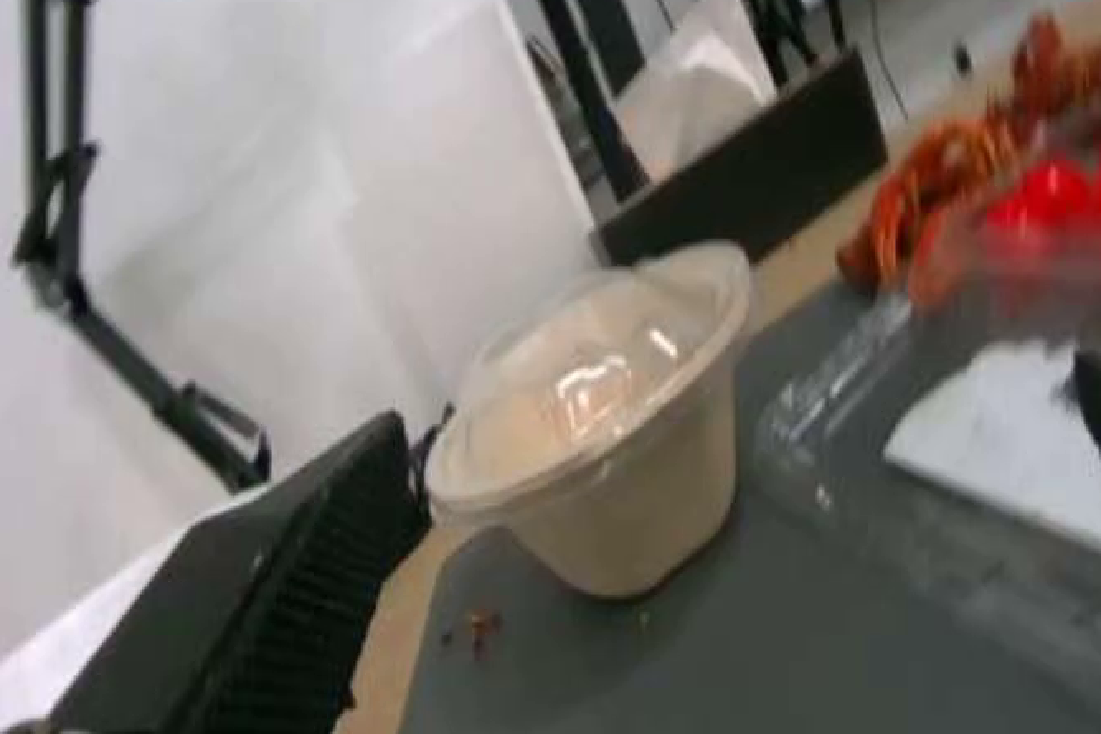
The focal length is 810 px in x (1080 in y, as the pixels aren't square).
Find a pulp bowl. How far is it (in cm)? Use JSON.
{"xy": [604, 449], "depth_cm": 25.0}
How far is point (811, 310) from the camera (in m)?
0.456
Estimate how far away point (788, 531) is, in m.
0.285
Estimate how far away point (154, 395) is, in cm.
53.9
